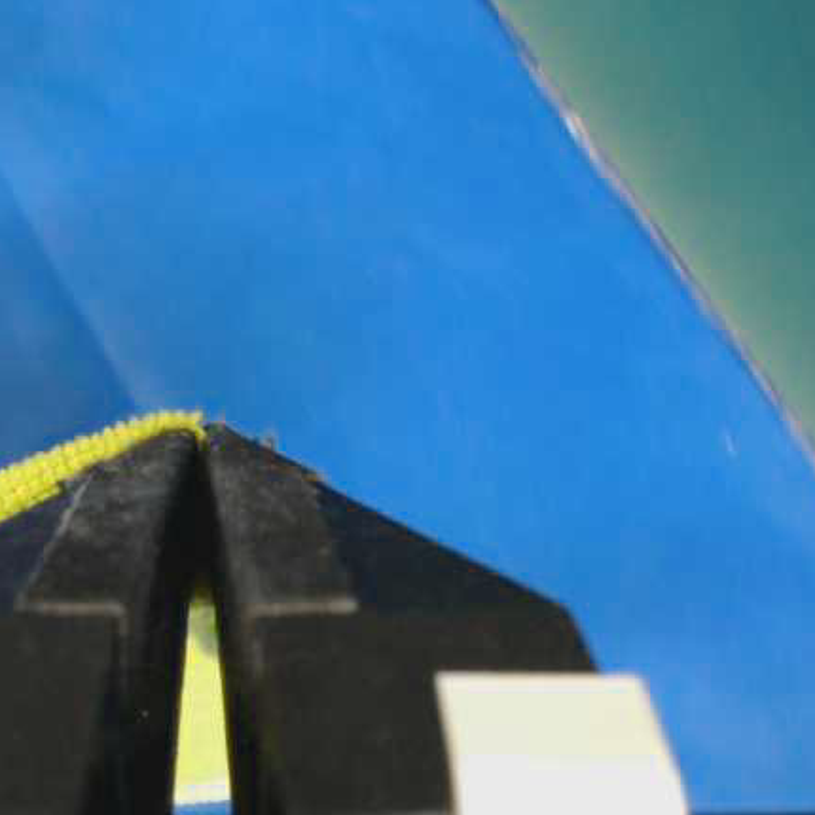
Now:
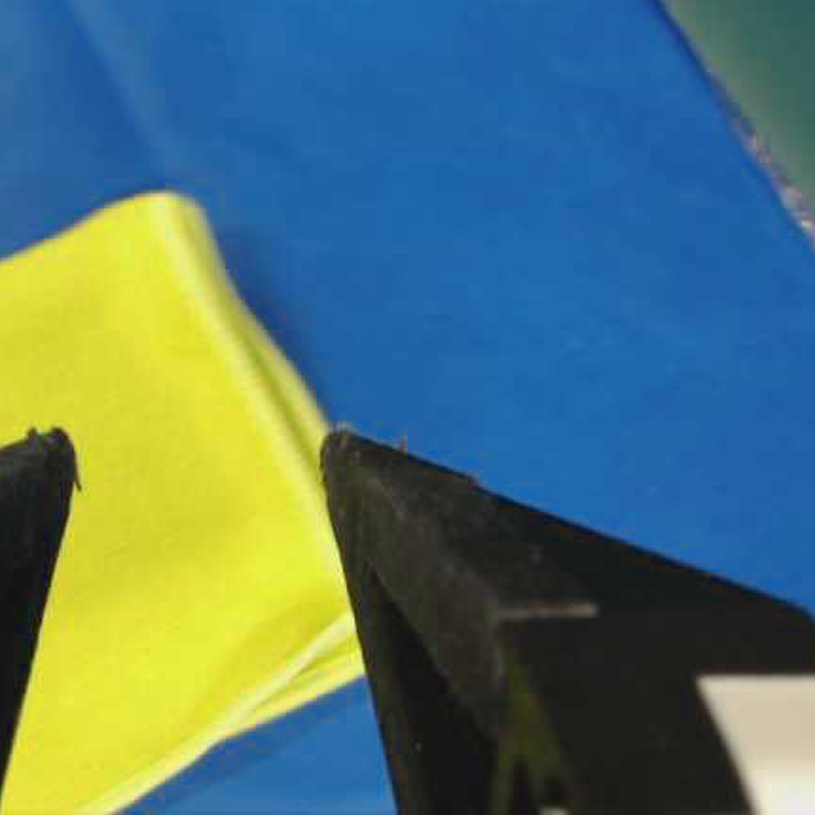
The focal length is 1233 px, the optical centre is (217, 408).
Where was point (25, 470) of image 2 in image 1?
on the gripper
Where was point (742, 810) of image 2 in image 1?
on the gripper
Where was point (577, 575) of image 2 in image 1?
on the gripper
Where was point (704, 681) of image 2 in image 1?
on the gripper
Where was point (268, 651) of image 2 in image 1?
hidden
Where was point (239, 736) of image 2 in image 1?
hidden
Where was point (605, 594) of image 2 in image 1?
on the gripper
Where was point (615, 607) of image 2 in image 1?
on the gripper
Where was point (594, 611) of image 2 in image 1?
on the gripper
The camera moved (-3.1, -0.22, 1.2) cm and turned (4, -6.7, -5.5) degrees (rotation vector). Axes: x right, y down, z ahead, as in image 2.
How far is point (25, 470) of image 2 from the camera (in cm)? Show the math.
In image 1: it moves with the camera, so can't triangulate
Depth ~ 12.8 cm
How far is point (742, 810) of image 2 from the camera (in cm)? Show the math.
In image 1: it moves with the camera, so can't triangulate
Depth ~ 7.9 cm
